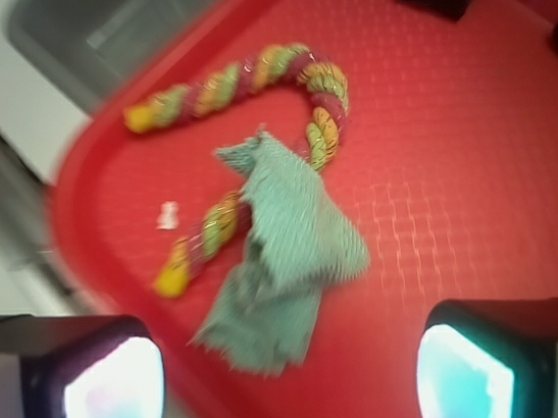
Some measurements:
The camera's distance to the point at (554, 278) comes out to 5.8 in.
The point at (154, 205) appears at a camera distance of 6.6 in.
For the point at (176, 252) versus the blue cloth at (285, 255), closer to the camera is the blue cloth at (285, 255).
Seen from the camera, of the point at (270, 200) and the point at (335, 301) the further one is the point at (335, 301).
The estimated depth of the point at (189, 336) from the camera is 5.9 in.
